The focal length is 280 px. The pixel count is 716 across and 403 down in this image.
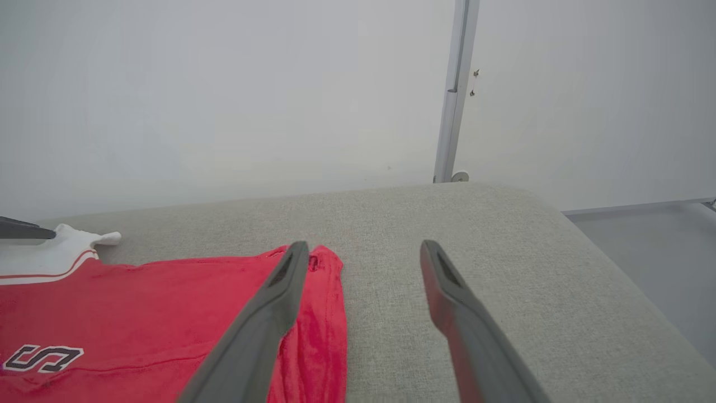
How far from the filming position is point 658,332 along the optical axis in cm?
22.2

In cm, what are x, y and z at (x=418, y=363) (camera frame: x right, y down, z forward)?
(4.9, 13.0, 21.7)

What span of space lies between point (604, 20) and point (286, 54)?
642 mm

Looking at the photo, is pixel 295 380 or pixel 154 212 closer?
pixel 295 380

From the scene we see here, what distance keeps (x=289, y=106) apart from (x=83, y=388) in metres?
0.45

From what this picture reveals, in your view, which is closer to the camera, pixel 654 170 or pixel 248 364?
pixel 248 364

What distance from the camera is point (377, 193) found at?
0.42 m

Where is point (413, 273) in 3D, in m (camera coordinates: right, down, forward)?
(0.059, 0.077, 0.287)

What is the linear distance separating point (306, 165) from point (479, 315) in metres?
0.54

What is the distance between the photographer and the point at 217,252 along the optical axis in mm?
327

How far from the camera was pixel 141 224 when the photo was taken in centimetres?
38.7

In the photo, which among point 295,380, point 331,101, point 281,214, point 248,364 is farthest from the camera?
point 331,101

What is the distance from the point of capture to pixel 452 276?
0.279ft

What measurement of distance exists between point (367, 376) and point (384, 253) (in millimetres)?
128

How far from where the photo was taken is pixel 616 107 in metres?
0.66

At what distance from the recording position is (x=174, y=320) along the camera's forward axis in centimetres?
25.2

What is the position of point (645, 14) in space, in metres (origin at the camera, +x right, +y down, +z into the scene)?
(0.605, -0.387, 0.536)

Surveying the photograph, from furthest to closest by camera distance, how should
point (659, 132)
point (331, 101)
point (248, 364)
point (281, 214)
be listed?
point (659, 132)
point (331, 101)
point (281, 214)
point (248, 364)

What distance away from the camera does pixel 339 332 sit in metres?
0.23

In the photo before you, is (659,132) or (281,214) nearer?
(281,214)

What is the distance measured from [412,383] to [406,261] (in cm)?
11.9

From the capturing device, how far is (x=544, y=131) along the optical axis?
677 millimetres

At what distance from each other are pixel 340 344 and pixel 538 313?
17.9cm
